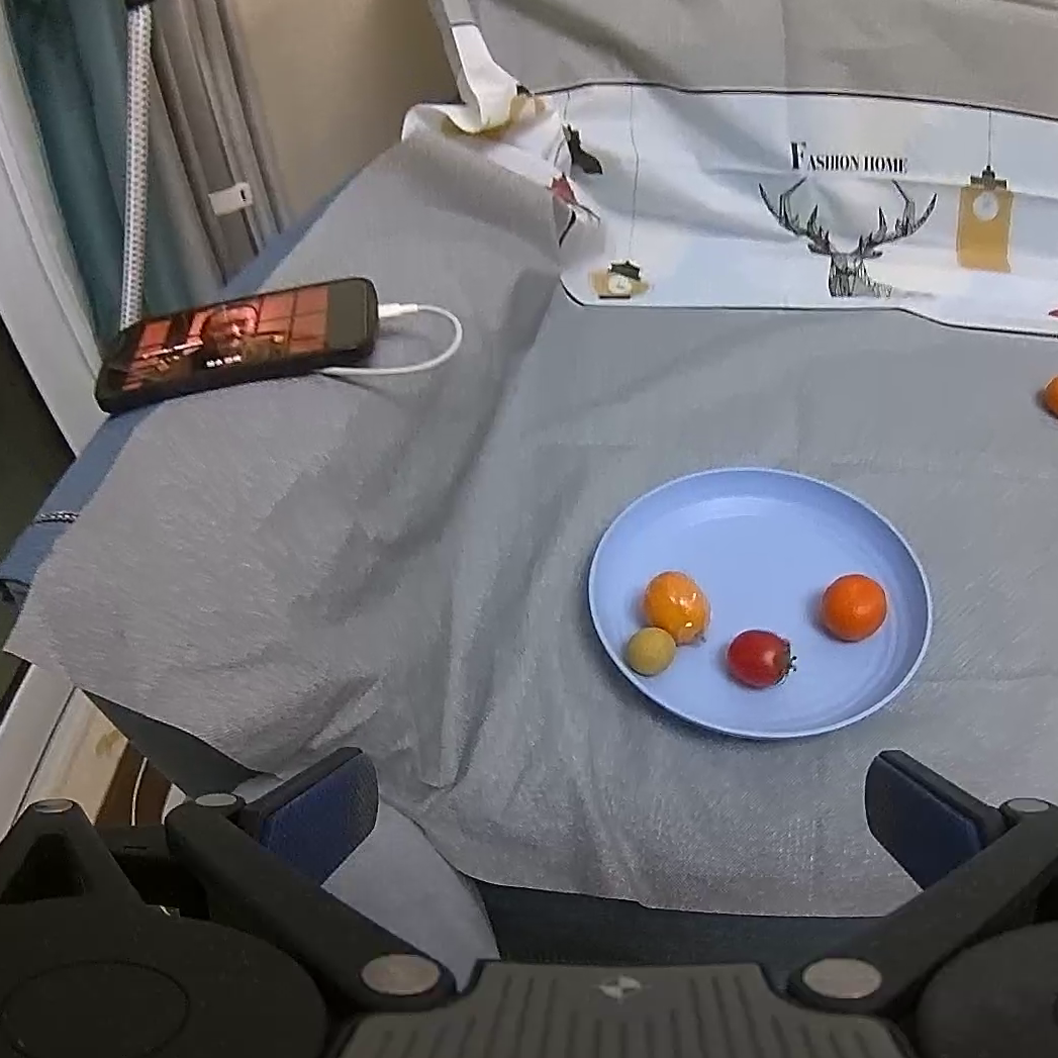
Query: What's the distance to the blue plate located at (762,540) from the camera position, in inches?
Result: approx. 18.0 in
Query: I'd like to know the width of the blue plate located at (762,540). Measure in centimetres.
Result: approx. 19.3 cm
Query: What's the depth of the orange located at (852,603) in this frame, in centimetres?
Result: approx. 40.0 cm
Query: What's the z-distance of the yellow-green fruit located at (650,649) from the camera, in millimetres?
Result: approx. 388 mm
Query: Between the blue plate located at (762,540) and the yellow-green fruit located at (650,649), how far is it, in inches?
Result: approx. 4.5 in
